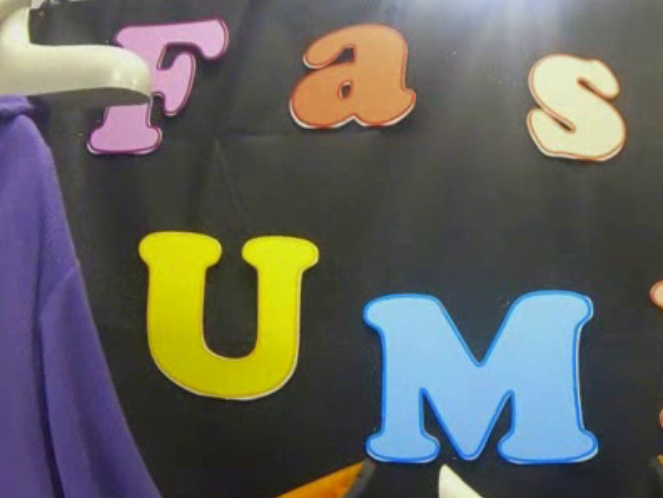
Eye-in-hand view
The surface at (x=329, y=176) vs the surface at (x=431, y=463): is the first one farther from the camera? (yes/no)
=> yes
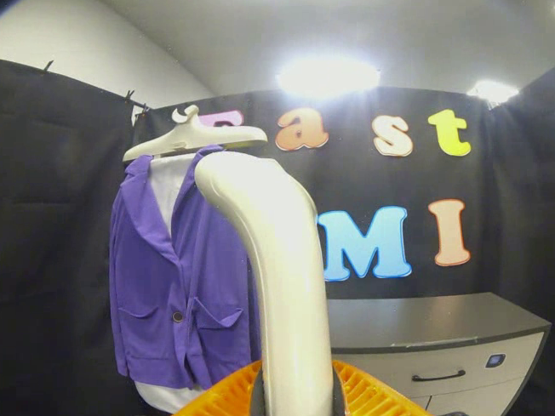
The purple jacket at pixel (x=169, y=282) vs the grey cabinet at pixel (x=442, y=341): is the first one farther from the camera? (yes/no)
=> yes
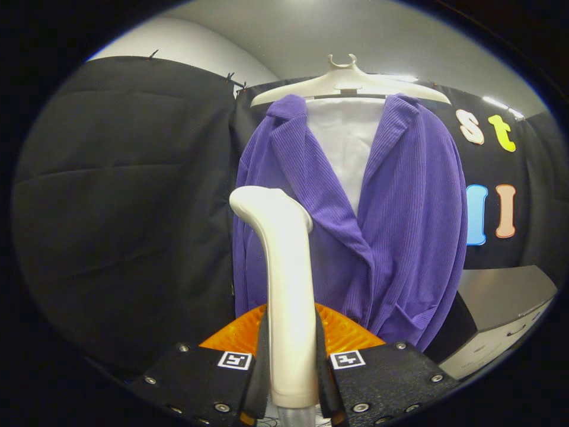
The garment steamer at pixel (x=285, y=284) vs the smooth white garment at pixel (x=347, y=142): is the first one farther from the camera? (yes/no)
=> no
